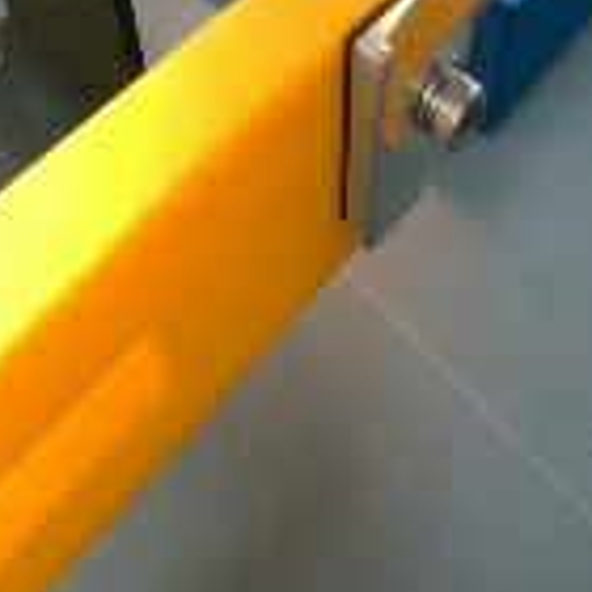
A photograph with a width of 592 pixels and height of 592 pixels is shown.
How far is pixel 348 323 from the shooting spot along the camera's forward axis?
0.242m

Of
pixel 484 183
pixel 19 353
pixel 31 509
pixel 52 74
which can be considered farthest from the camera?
pixel 52 74

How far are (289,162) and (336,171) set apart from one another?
1.6 centimetres

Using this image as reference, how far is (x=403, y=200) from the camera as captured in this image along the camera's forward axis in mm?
149

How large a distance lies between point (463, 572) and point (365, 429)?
0.046 metres

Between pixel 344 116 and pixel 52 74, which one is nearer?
pixel 344 116

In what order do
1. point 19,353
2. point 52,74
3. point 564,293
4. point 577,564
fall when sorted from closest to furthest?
point 19,353
point 577,564
point 564,293
point 52,74

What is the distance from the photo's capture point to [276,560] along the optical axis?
0.666ft

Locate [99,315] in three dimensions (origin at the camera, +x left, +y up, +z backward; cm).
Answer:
(3.2, -0.2, -10.7)

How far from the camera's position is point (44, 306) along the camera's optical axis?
99mm

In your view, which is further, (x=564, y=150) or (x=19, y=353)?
(x=564, y=150)

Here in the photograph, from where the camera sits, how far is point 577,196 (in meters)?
0.265

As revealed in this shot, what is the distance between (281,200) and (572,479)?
13.5cm

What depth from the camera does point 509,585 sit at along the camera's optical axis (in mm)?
196

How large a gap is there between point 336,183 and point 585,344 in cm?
13.5

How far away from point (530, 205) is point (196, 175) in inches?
7.49

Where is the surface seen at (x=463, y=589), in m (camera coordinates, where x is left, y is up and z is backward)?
(-0.050, -0.066, -0.196)

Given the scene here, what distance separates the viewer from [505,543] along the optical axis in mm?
202

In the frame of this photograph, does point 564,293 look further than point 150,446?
Yes

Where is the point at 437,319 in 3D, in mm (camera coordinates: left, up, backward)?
(-52, -6, -240)

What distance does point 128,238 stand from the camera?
4.14 inches

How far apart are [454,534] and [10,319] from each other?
5.90 inches

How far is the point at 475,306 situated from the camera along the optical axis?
242 millimetres
